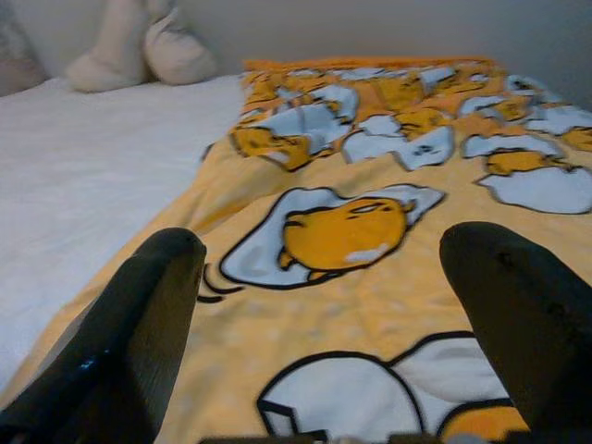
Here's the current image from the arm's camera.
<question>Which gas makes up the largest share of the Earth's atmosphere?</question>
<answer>Nitrogen</answer>
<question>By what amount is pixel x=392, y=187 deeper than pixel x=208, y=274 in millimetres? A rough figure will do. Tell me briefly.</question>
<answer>147mm.</answer>
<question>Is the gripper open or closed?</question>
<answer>The gripper is open, with its two dark fingers spread apart.</answer>
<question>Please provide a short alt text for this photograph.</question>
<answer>Gripper above a cartoon egg-patterned fabric</answer>
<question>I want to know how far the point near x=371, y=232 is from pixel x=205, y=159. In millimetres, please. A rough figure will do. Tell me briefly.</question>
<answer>Around 221mm, point to point.</answer>
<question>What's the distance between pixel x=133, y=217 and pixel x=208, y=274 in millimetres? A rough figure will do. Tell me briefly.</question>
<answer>roughly 239mm</answer>
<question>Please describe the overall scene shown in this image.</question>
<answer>Two dark gripper fingers extend into view above a yellow-orange fabric printed with cartoon egg characters. The fabric lies partly over a white surface, and its far portion appears rumpled. Pale, rounded objects rest in the background at the upper left, near a plain greyish backdrop.</answer>
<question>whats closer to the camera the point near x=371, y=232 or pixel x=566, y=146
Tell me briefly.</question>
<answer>The point near x=371, y=232, I think.</answer>
